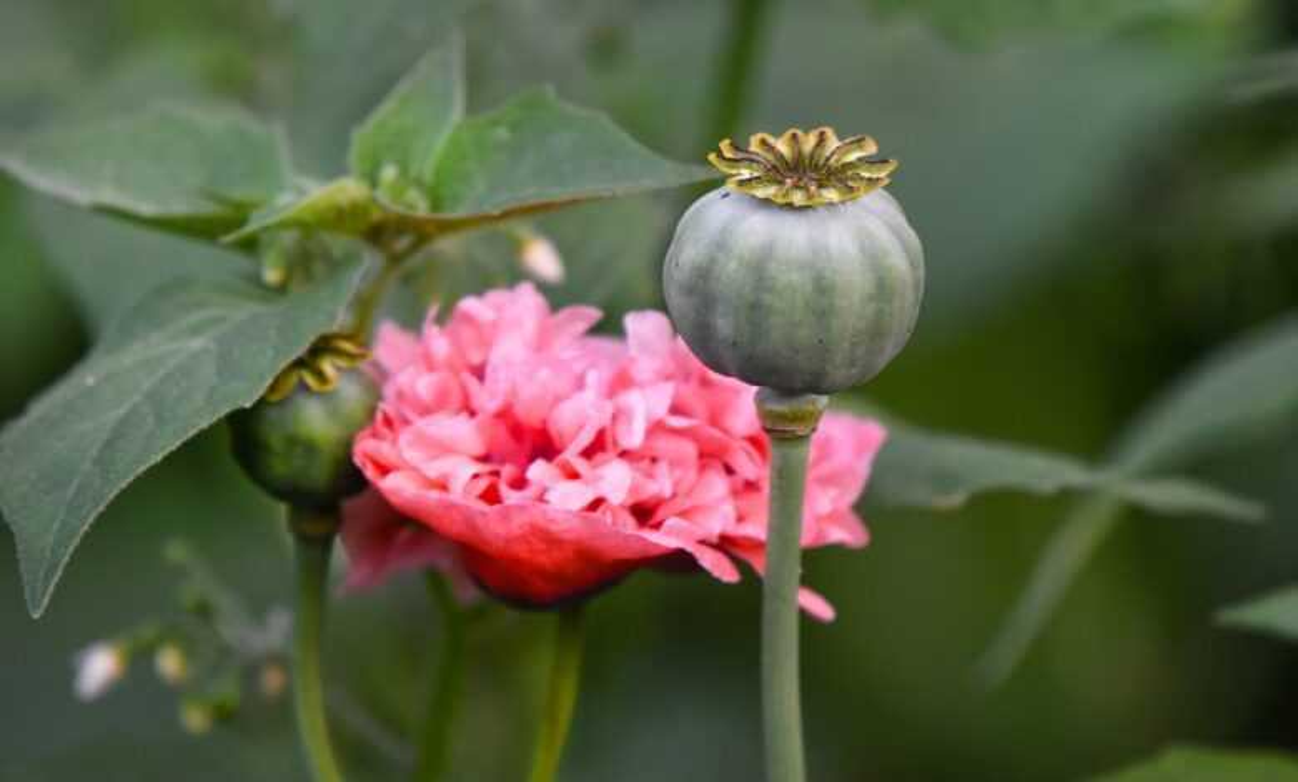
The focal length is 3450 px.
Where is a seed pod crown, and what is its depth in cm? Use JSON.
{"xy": [804, 167], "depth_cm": 51.7}
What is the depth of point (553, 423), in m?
0.566
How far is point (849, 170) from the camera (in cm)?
51.7
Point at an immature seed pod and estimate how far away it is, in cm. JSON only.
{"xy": [796, 265], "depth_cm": 50.4}
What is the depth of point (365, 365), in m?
0.593
